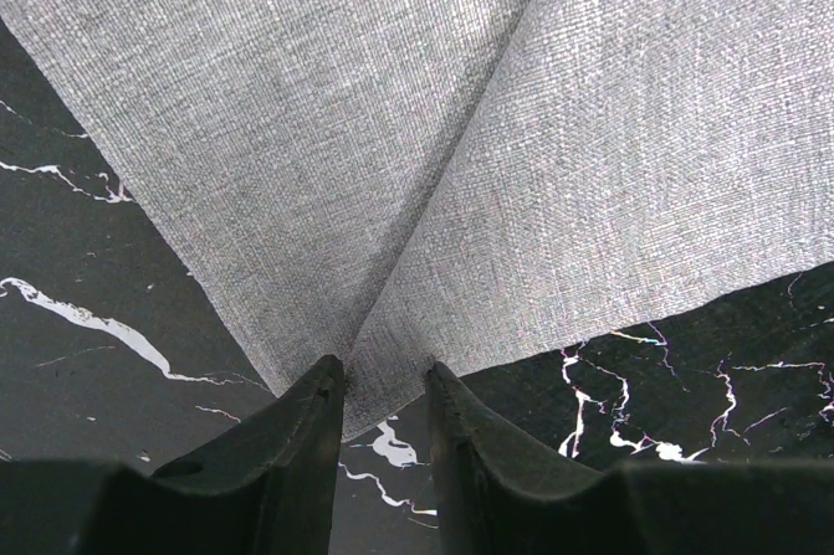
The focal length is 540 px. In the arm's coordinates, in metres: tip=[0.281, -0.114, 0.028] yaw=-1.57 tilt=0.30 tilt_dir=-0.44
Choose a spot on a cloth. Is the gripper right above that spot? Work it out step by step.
Cloth: pixel (460, 183)
Where the gripper would land: (381, 364)
Gap right in the picture ≈ 0.019 m
Gap up in the picture ≈ 0.051 m
Picture right, in the arm's axes = (cos(yaw), sin(yaw)) = (cos(-1.57), sin(-1.57)) = (0.001, -1.000)
Picture up, in the arm's axes = (-sin(yaw), cos(yaw)) = (1.000, 0.001)
Move = gap right × picture right + gap up × picture up = 0.019 × (0.001, -1.000) + 0.051 × (1.000, 0.001) = (0.051, -0.019) m
New position = tip + move = (0.281, -0.114) + (0.051, -0.019) = (0.332, -0.133) m
Length of the move = √(0.051² + (-0.019)²) = 0.054 m
Lined up (within 0.02 m)? 0.054 ≥ 0.02, so no
